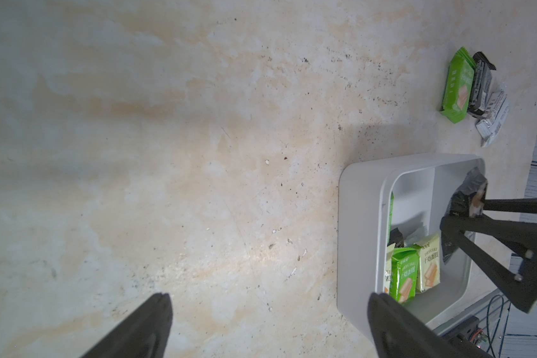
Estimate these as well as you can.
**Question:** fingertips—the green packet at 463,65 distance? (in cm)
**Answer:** 37.4 cm.

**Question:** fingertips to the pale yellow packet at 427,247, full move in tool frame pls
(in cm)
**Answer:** Right by 21.6 cm, down by 11.8 cm, forward by 14.2 cm.

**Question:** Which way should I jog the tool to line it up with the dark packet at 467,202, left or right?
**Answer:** Right.

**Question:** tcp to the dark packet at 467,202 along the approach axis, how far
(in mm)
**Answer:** 109 mm.

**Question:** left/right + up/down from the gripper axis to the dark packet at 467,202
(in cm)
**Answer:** Right by 20.1 cm, down by 2.9 cm.

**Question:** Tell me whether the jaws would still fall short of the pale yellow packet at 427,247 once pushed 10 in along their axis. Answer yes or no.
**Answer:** No.

